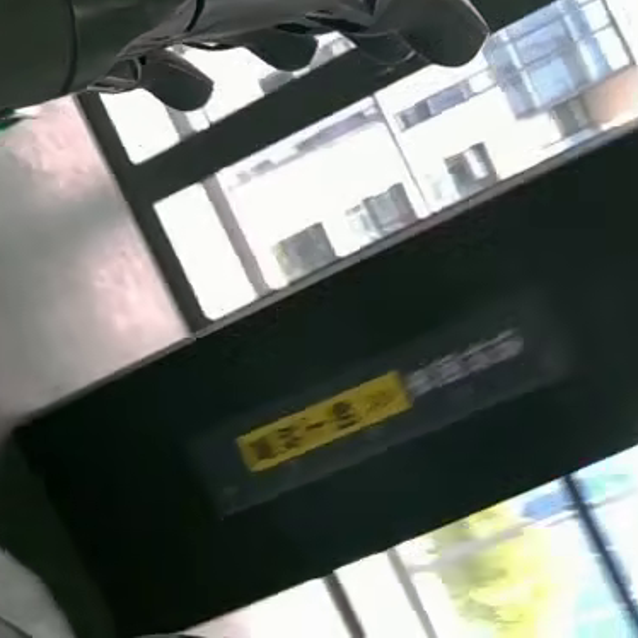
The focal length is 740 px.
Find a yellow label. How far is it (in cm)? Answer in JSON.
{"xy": [369, 403], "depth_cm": 33.8}
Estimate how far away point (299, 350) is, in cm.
34.2
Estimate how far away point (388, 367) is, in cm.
33.6
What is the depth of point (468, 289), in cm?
33.0
